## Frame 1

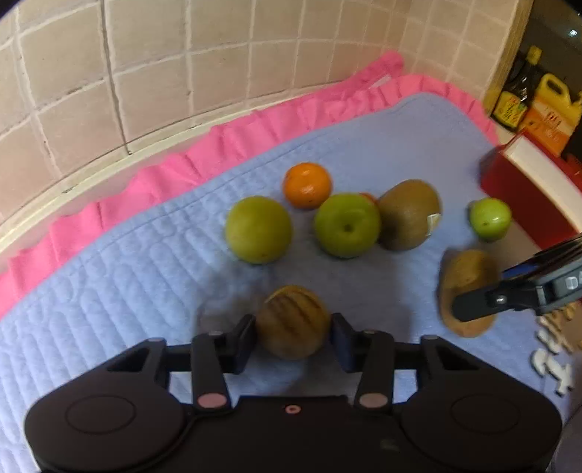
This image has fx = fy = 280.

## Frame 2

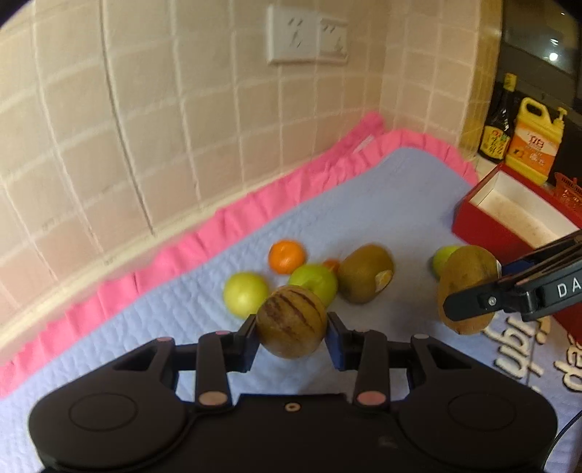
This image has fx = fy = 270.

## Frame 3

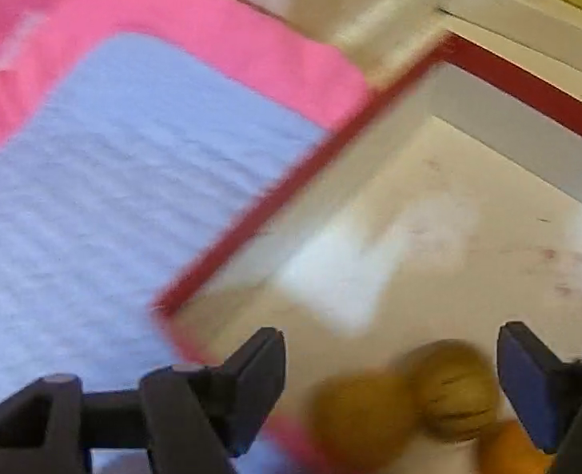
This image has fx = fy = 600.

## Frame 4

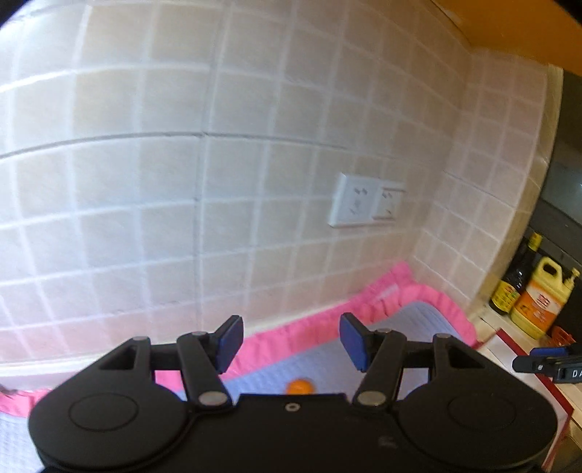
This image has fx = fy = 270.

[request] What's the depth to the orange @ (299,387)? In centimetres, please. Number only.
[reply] 36
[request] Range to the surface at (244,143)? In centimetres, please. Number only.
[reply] 29
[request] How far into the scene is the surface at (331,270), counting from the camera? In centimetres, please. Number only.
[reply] 50
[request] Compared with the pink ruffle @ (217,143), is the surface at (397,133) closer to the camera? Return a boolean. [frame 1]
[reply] False
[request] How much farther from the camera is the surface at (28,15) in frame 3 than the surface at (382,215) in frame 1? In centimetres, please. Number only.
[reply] 17
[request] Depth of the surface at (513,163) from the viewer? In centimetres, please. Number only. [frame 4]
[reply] 38
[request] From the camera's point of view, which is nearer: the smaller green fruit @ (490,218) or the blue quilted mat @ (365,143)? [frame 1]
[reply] smaller green fruit
